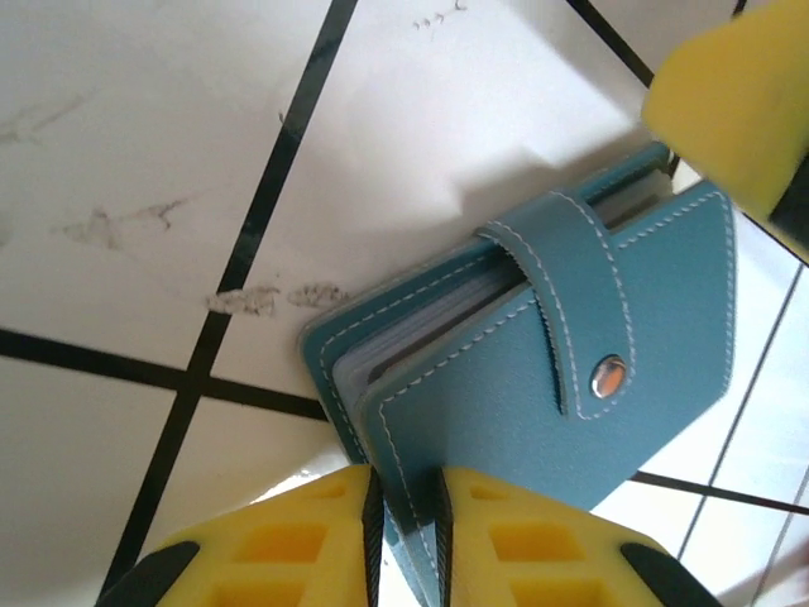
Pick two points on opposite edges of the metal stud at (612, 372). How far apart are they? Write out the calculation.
Actual span ≈ 1.0 cm
Opposite edges: (592, 393), (624, 361)
Span in the image = √((624 − 592)² + (393 − 361)²) = 45 px
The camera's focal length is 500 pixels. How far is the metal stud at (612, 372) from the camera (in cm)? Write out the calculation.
Depth = focal length × actual span ÷ span in the image = 500 × 1.0 ÷ 45 = 11.1 cm
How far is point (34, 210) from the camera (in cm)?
6.8
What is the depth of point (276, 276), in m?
0.087
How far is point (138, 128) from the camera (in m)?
0.072
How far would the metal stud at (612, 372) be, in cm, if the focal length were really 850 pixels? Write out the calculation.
Depth = focal length × actual span ÷ span in the image = 850 × 1.0 ÷ 45 = 18.9 cm
